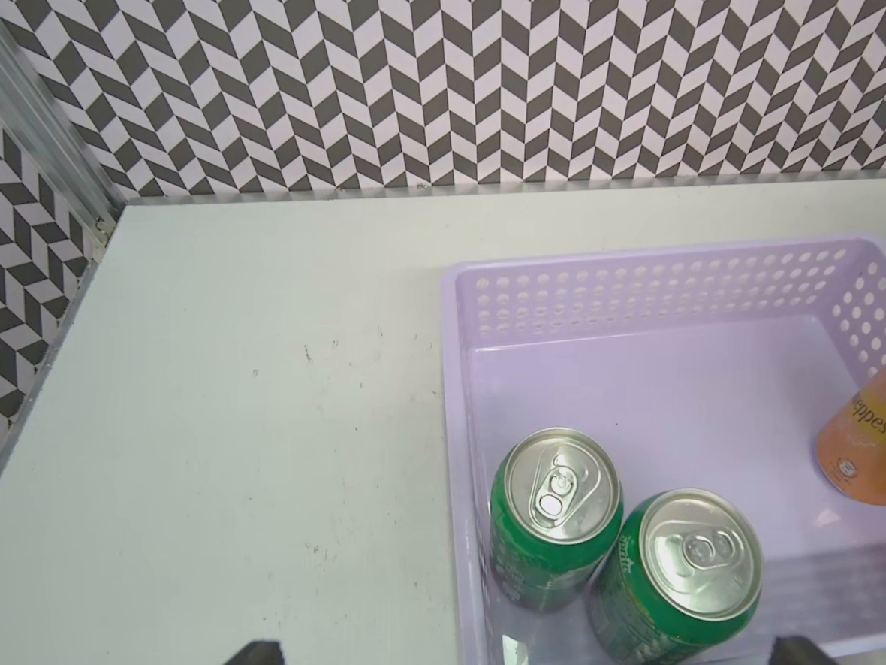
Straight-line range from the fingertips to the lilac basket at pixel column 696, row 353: 36.7 centimeters.
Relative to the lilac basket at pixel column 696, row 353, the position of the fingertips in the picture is lower.
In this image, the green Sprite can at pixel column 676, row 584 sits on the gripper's right.
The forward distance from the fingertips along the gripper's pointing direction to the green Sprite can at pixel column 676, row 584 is 9.0 centimeters.
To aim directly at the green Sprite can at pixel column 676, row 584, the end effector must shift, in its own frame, down.
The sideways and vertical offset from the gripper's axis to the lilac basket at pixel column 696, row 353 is 16.5 centimeters right and 9.5 centimeters down.
